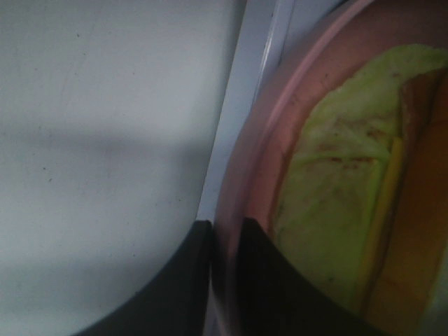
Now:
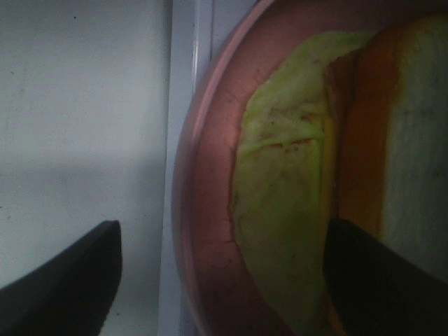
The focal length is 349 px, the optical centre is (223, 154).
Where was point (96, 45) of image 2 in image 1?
[164, 20]
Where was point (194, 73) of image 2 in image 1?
[262, 67]
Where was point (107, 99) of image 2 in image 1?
[164, 77]
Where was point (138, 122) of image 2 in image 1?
[190, 105]
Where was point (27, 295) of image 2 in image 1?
on the gripper
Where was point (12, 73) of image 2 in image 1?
[77, 35]
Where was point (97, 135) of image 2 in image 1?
[148, 112]
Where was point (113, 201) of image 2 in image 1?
[152, 181]
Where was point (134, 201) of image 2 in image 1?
[172, 184]
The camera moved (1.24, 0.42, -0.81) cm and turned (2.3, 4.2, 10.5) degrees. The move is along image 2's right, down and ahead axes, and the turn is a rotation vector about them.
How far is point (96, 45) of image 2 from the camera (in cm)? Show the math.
Match in image 1: (164, 20)
Lens distortion: small
With the camera's turn undone = (164, 20) rotated by (-2.3, -4.2, -10.5) degrees = (116, 49)
Shift in x = 116 - 96 = 20 px
Pixels from centre = 116 - 223 = -107 px
Depth = (focal length * move right - pixels from centre * move ahead) / shift = (349 * 1.24 - (-107) * (-0.81)) / 20 = (432.76 - 86.67) / 20 = 346.09 / 20 = 17.3 cm
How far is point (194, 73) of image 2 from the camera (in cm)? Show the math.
Match in image 1: (262, 67)
Lens distortion: small
With the camera's turn undone = (262, 67) rotated by (-2.3, -4.2, -10.5) degrees = (221, 79)
Shift in x = 221 - 194 = 27 px
Pixels from centre = 221 - 223 = -2 px
Depth = (focal length * move right - pixels from centre * move ahead) / shift = (349 * 1.24 - (-2) * (-0.81)) / 27 = (432.76 - 1.62) / 27 = 431.14 / 27 = 16.0 cm
